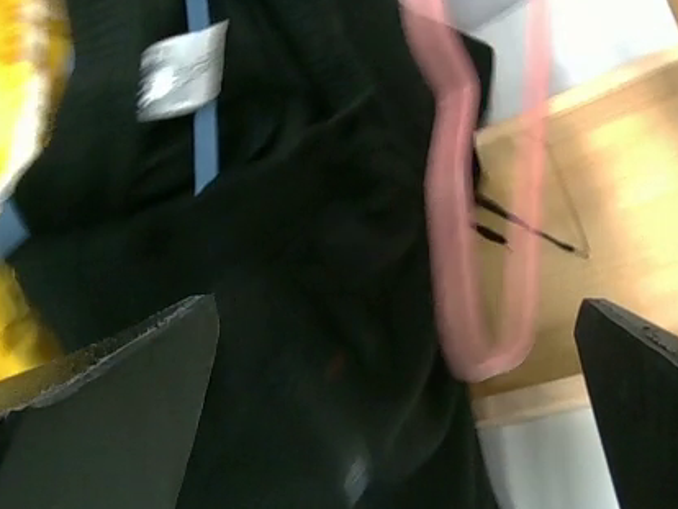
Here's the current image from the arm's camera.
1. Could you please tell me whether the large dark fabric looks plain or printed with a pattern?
Plain, with soft folds
2. Taking depth into account, what's the distance between the surface at (336,43) and the point seen at (277,228) (centimetres)? Return JSON.
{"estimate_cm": 10.7}
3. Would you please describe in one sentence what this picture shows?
A blurry close-up shows gripper fingers over dark fabric, with a looped pink band, a blue strip with a silvery piece, something yellow at the left and a light wooden surface at the right.
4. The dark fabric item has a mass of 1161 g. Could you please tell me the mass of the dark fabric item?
1161 g
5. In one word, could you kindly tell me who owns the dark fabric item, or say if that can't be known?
Unknown
